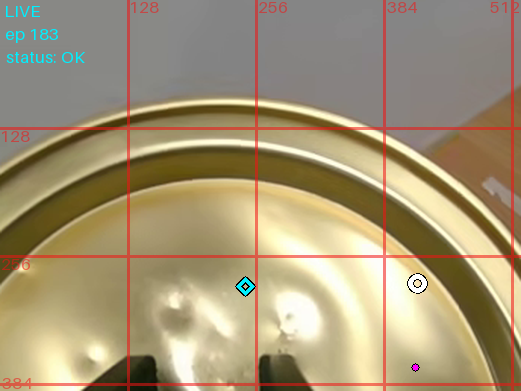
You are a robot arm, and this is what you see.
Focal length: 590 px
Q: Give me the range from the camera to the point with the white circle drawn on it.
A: Somewhere near 156 millimeters.
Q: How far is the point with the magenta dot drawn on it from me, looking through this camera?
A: It's 150 millimeters away.
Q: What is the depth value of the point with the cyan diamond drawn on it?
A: Its depth is about 158 millimeters.
